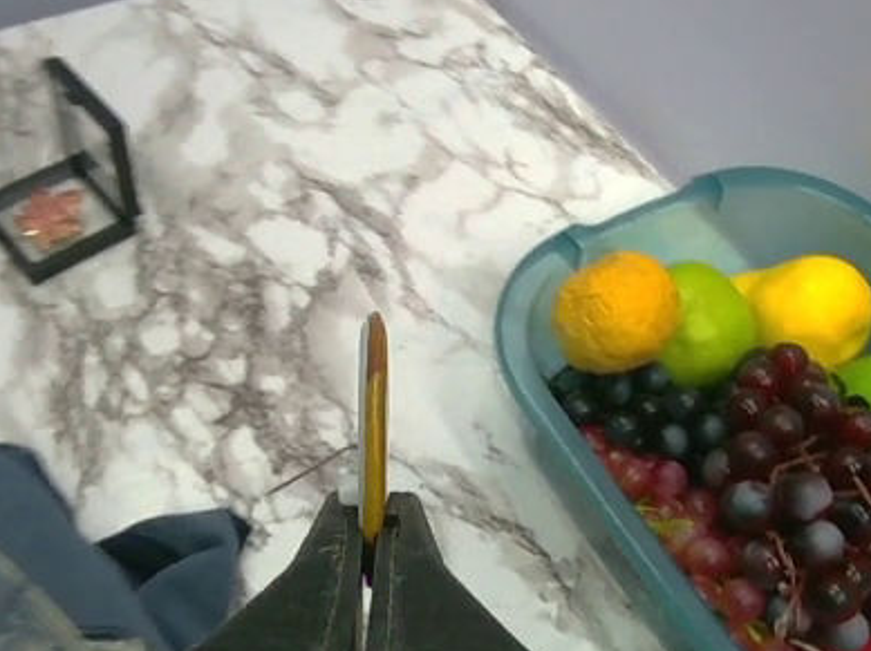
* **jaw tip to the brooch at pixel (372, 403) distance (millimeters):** 24
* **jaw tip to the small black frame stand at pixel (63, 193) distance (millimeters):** 433
